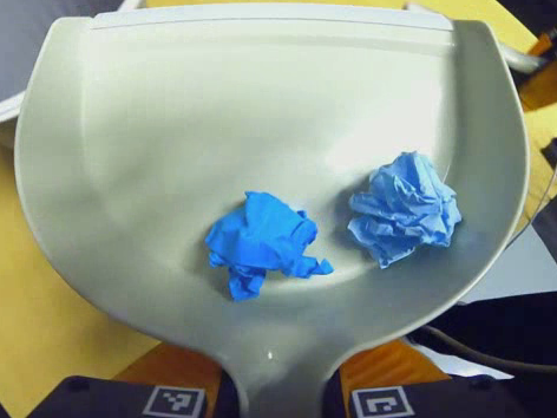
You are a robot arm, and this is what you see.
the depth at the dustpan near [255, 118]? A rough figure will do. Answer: Approx. 15 cm
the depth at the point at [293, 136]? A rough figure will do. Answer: Approx. 15 cm
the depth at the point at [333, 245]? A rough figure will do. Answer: Approx. 15 cm
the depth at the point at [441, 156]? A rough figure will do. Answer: Approx. 15 cm
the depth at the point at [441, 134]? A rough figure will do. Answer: Approx. 15 cm
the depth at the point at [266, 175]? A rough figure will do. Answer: Approx. 15 cm
